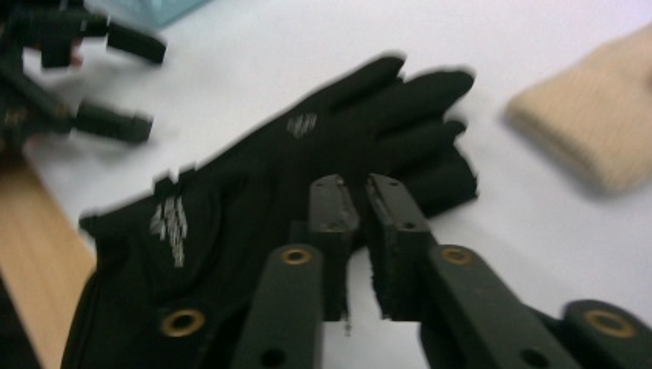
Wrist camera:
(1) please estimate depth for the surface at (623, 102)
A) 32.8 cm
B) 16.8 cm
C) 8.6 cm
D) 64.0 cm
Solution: B
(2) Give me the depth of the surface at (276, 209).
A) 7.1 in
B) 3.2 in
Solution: A
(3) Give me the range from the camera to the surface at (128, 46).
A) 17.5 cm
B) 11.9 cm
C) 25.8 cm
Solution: C
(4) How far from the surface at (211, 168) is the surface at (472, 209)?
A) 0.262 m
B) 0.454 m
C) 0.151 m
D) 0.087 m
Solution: C
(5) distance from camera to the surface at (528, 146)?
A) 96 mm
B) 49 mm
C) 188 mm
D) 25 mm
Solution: C
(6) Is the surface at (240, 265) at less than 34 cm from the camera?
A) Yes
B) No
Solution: A
